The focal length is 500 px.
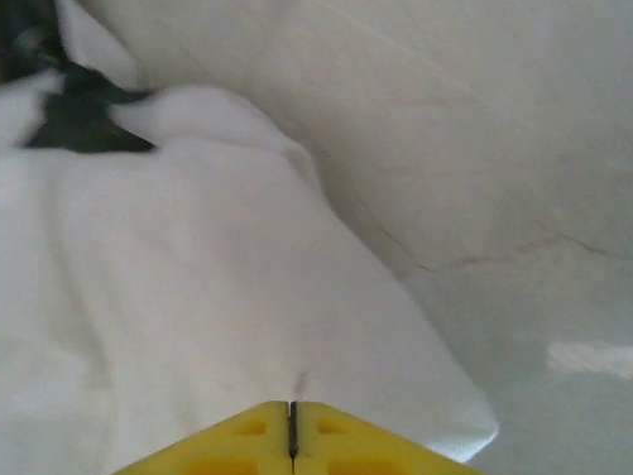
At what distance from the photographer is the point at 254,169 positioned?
133mm

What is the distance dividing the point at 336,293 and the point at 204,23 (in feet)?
0.301

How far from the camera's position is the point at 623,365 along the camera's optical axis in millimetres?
112

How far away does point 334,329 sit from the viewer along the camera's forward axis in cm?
13.1

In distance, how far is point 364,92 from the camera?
127 millimetres

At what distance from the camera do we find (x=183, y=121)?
0.461 feet

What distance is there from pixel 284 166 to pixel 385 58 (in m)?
0.037

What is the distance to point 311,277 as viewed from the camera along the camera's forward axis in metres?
0.132

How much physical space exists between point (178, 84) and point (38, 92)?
4.3 cm

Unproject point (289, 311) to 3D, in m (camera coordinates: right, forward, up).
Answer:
(-0.007, 0.133, -0.020)

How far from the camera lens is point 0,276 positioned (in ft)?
0.472

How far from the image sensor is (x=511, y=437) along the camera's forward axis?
0.134m

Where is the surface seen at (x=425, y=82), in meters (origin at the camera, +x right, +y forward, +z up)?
(0.025, 0.118, 0.036)

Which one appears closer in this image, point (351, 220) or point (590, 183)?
point (590, 183)

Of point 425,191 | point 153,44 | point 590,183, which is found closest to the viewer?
point 590,183

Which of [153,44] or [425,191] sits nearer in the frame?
[425,191]

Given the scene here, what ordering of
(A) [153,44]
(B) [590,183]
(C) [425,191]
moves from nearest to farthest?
(B) [590,183] → (C) [425,191] → (A) [153,44]

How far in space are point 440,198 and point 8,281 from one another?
12.7cm

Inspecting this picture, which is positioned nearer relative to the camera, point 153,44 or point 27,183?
point 27,183

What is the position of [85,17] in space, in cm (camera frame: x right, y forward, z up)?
(-7.8, 16.2, 7.5)

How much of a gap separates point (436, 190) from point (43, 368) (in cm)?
12.8

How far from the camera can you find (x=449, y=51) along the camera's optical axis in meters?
0.113
